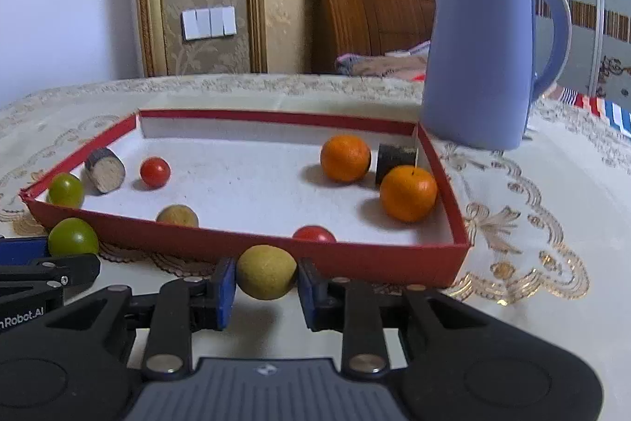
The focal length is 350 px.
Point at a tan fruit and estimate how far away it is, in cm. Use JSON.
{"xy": [265, 272], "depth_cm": 13.3}
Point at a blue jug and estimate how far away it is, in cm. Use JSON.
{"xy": [480, 53], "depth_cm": 31.2}
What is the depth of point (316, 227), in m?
0.203
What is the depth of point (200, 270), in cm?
20.5
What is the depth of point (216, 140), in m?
0.369
